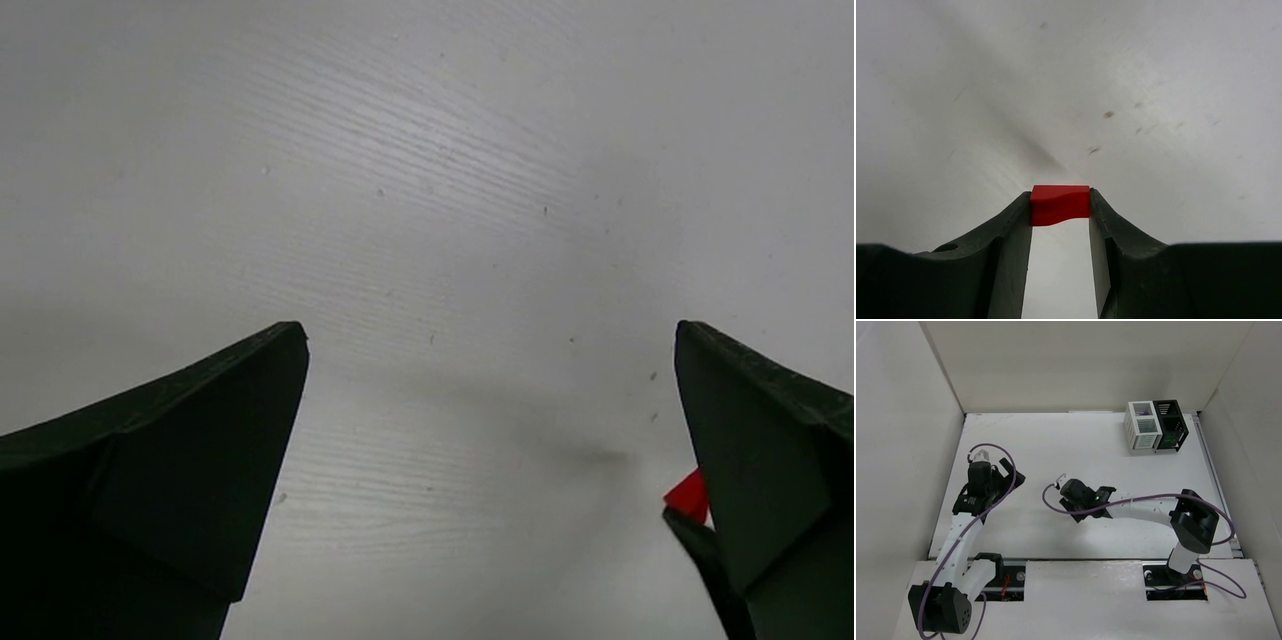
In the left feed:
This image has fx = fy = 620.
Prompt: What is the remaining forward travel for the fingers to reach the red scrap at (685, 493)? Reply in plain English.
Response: Counting only the direction the gripper points, the red scrap at (685, 493) is ahead of the jaw tips by 33 mm.

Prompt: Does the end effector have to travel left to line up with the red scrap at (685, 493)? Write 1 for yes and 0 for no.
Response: 0

